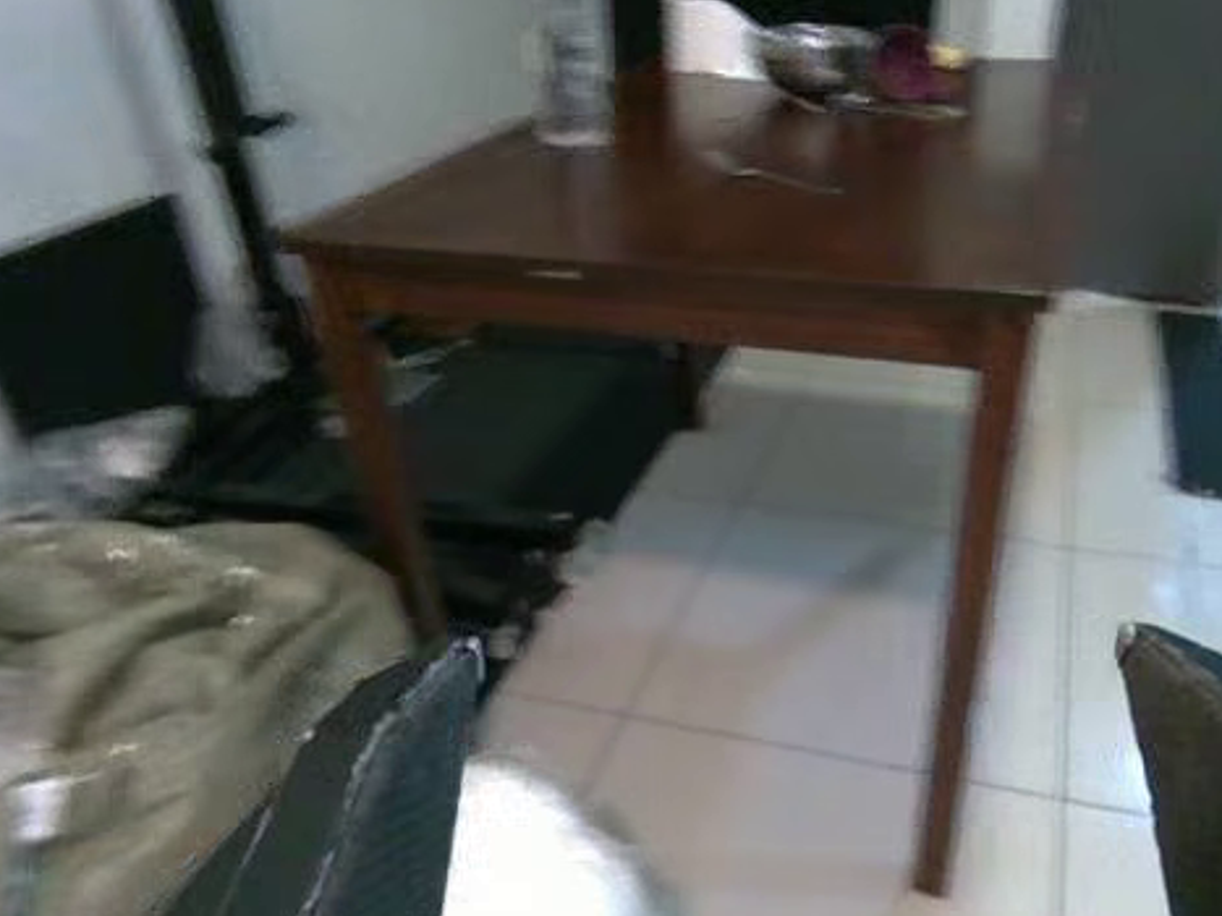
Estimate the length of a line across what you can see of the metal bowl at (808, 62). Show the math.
Actual size ≈ 13.6 cm
Opposite edges: (762, 62), (870, 62)
Size in the image = 870 - 762 = 108 px
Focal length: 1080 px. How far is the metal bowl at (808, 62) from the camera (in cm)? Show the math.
Depth = focal length × actual size / size in the image = 1080 × 13.6 / 108 = 136.0 cm
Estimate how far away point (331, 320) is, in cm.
95.9
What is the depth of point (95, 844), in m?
0.739
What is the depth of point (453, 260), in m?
0.892
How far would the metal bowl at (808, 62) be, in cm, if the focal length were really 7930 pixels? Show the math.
Depth = focal length × actual size / size in the image = 7930 × 13.6 / 108 = 998.6 cm
